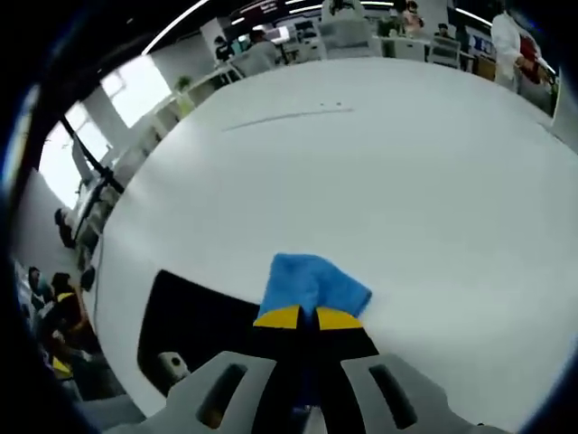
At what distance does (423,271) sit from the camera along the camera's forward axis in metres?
0.132

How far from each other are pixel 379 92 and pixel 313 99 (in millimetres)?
149

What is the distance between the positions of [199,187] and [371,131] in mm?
286

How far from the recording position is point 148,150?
3.261m

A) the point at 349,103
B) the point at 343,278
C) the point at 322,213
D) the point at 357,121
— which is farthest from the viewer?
the point at 349,103

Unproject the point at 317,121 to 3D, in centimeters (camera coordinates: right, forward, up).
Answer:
(3.1, 29.5, 17.1)

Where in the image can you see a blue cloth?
(316, 284)

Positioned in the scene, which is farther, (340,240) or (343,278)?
(340,240)

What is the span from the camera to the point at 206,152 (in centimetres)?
35.2

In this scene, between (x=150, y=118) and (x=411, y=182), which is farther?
(x=150, y=118)

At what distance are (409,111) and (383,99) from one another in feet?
0.235

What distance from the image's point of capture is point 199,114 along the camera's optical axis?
60.9 cm

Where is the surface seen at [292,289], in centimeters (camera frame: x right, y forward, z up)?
(-0.5, 11.8, -4.4)

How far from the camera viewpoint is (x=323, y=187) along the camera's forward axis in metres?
0.209

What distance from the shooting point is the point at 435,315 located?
11.0cm

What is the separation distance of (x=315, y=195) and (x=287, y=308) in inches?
5.13

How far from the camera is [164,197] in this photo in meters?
0.311

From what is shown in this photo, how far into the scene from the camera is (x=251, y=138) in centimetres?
32.1
